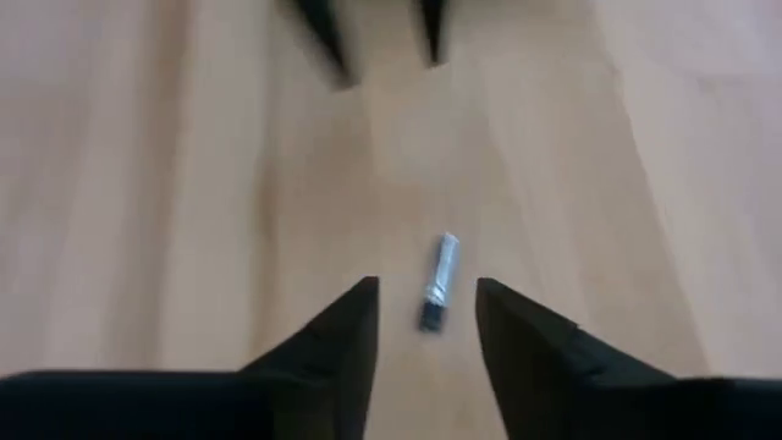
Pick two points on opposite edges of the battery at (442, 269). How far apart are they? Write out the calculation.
Physical size ≈ 4.6 cm
Opposite edges: (428, 331), (451, 235)
Size in pixels = √((451 − 428)² + (331 − 235)²) = 99 px
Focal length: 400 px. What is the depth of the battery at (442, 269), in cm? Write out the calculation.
Depth = focal length × physical size / size in pixels = 400 × 4.6 / 99 = 18.6 cm
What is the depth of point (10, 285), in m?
0.176
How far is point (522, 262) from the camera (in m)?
0.186
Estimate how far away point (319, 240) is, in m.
0.187
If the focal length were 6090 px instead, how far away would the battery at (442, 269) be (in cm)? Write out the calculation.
Depth = focal length × physical size / size in pixels = 6090 × 4.6 / 99 = 283.0 cm
